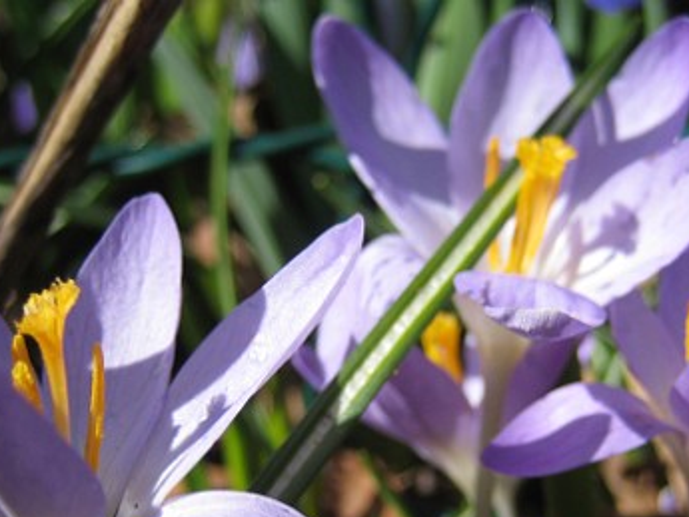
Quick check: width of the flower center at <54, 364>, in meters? 0.010 m
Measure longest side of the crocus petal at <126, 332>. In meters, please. 0.037 m
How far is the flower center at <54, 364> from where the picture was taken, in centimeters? 25.9 cm
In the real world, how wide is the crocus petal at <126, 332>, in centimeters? 1.3 cm
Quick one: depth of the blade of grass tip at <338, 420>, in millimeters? 280 mm
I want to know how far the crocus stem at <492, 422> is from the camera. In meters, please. 0.305 m
